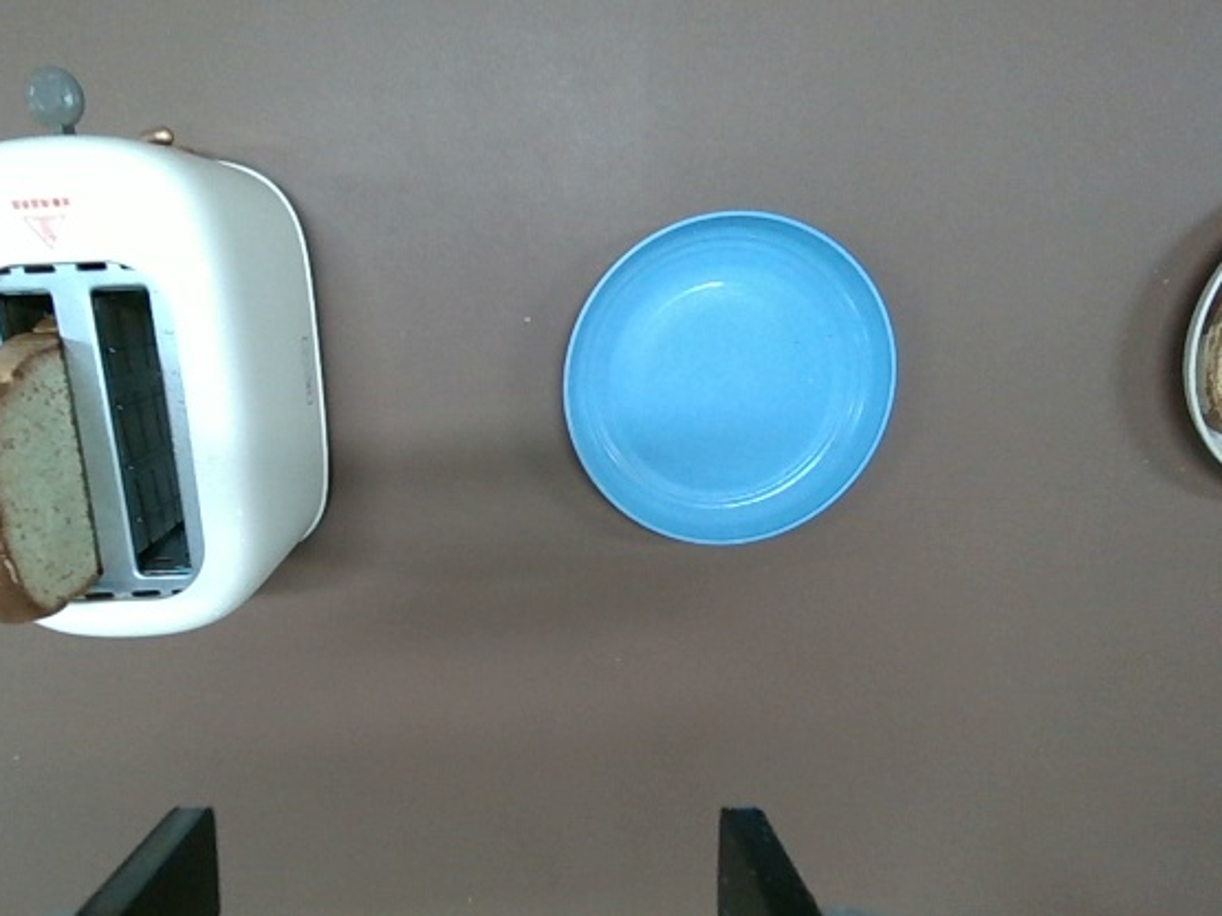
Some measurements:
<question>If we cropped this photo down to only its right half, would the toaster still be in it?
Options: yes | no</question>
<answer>no</answer>
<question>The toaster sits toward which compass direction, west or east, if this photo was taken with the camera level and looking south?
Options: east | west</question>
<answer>east</answer>
